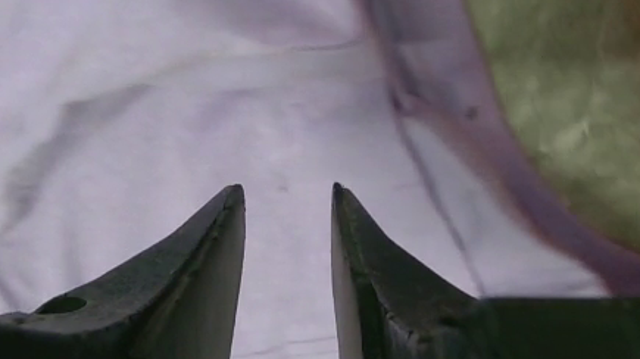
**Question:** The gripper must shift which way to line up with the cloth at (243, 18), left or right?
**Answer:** left

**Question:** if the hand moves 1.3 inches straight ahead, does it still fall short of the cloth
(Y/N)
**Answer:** Y

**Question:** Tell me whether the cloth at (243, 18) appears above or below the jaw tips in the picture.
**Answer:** above

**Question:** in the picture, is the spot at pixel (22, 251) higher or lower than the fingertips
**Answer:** lower

